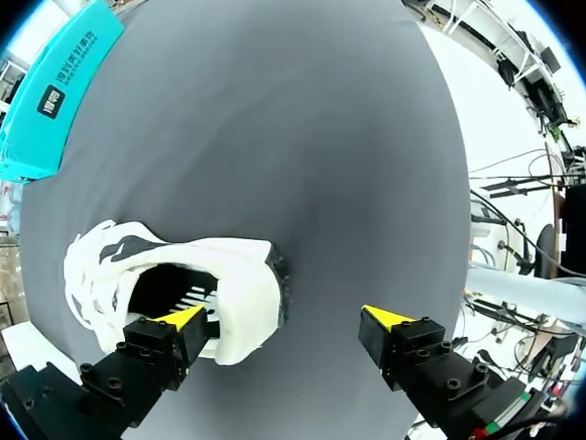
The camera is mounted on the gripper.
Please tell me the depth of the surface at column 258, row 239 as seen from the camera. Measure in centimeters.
The camera is 20.6cm from the surface at column 258, row 239.
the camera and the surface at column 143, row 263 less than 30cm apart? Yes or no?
Yes.
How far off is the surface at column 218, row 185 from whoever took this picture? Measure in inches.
Its depth is about 8.2in.
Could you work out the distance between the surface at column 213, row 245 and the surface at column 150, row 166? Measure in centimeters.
About 13.1cm, straight-line.
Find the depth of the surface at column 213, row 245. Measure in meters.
It's about 0.188m away.
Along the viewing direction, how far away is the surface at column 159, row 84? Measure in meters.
I'd estimate 0.214m.
